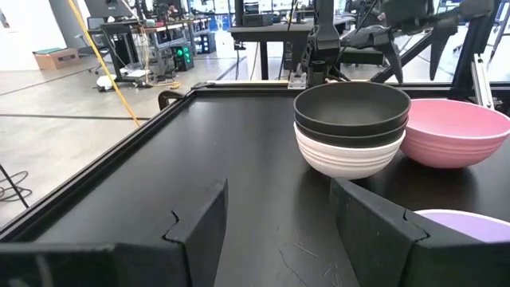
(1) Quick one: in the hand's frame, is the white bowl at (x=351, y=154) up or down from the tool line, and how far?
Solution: 0.056 m down
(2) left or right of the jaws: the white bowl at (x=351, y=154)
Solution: right
